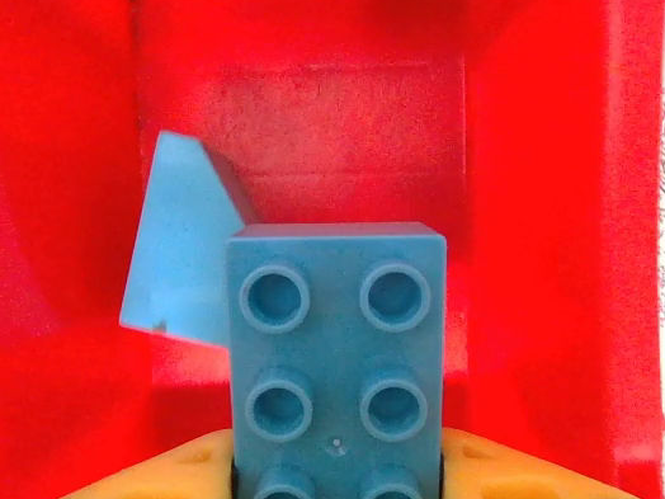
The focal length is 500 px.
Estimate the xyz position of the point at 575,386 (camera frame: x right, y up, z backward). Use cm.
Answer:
(4.6, -2.6, -9.2)

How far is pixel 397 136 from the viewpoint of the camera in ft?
0.482

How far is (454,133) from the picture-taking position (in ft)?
0.479

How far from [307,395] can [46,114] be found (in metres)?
0.081

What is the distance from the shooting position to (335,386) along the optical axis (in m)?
0.071

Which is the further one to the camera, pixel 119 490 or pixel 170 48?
pixel 170 48

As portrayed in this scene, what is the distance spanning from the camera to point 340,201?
0.149 metres

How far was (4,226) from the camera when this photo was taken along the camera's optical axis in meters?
0.089

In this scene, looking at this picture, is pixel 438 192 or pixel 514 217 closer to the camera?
pixel 514 217

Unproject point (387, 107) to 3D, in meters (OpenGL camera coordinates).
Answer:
(0.016, 0.042, -0.146)

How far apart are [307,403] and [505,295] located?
0.075 m

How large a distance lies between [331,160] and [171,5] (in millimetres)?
64

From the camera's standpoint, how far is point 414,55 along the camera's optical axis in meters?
0.145

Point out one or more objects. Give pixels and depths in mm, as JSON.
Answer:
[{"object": "blue brick", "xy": [338, 394], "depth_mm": 71}]

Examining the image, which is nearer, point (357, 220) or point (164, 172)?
point (164, 172)

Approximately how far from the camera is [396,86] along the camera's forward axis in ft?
0.480

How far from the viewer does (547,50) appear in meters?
0.100

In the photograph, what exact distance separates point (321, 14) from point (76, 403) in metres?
0.122
